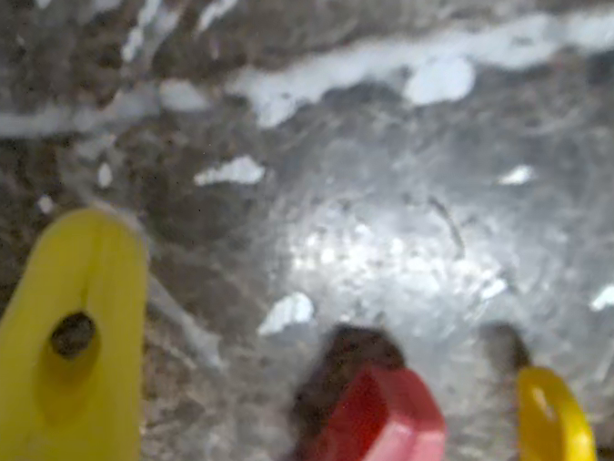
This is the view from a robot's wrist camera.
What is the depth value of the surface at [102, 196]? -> Approximately 8.1 cm
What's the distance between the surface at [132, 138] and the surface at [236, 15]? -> Approximately 1.9 cm
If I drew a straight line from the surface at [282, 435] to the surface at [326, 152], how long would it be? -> Approximately 4.5 cm
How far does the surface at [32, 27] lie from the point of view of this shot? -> Approximately 7.0 cm
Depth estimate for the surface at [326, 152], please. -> Approximately 8.7 cm
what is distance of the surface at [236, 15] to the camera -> Approximately 7.6 cm
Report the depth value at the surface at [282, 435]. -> Approximately 10.4 cm
